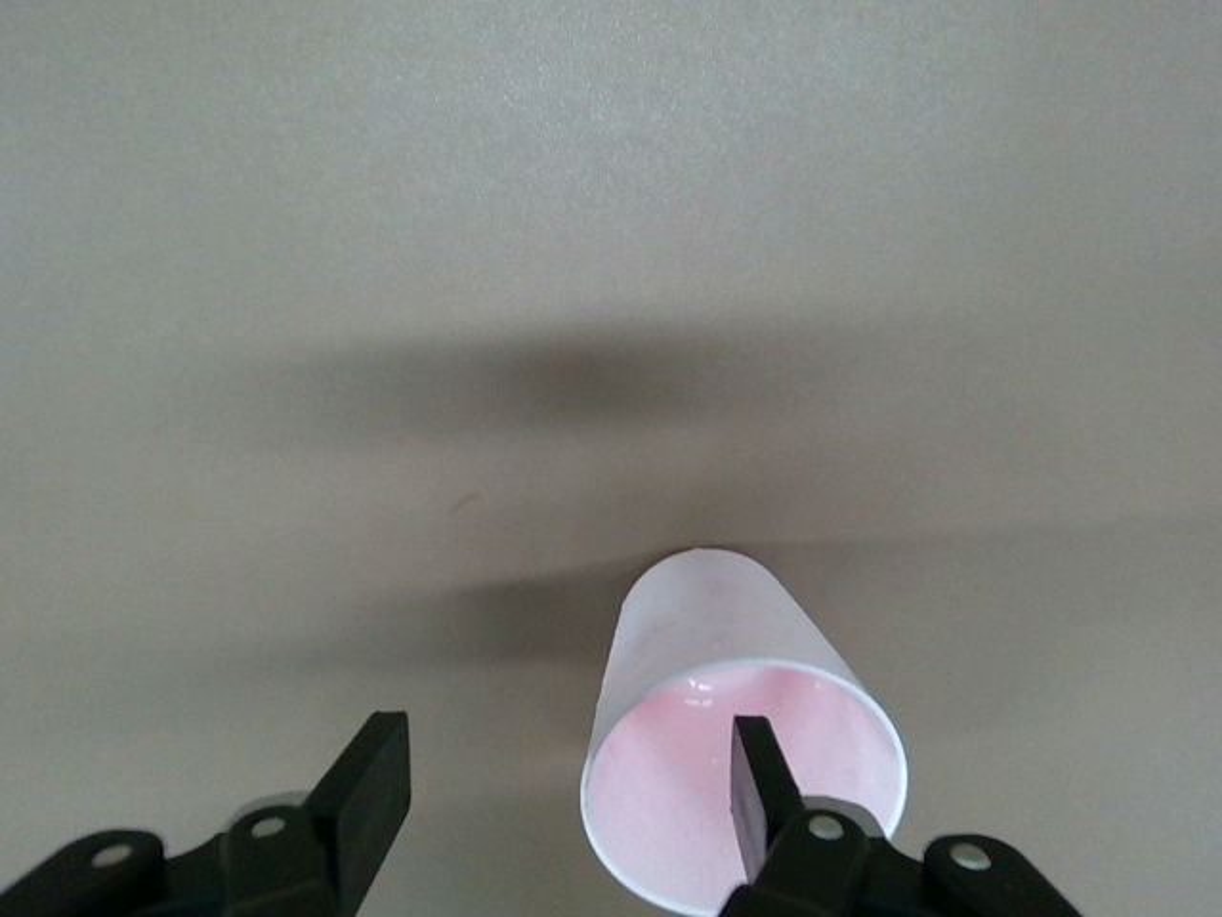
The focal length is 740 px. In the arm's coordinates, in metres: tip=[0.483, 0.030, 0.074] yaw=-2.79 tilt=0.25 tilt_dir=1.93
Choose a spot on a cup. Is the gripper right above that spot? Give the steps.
Cup: pixel (715, 644)
Going straight down, the gripper lands at: (583, 579)
Error right in the picture ≈ 0.032 m
Error up in the picture ≈ 0.023 m (measured in the arm's xy plane; from this camera angle, the point appears below the landing spot)
Picture right, in the arm's axes = (cos(yaw), sin(yaw)) = (cos(-2.79), sin(-2.79)) = (-0.939, -0.344)
Picture up, in the arm's axes = (-sin(yaw), cos(yaw)) = (0.344, -0.939)
Move = error right · picture right + error up · picture up = 0.032 · (-0.939, -0.344) + 0.023 · (0.344, -0.939) = (-0.022, -0.033) m
New position = tip + move = (0.483, 0.030) + (-0.022, -0.033) = (0.461, -0.003) m
Length of the move = √((-0.022)² + (-0.033)²) = 0.040 m
Lined up (within 0.02 m)? 0.040 ≥ 0.02, so no
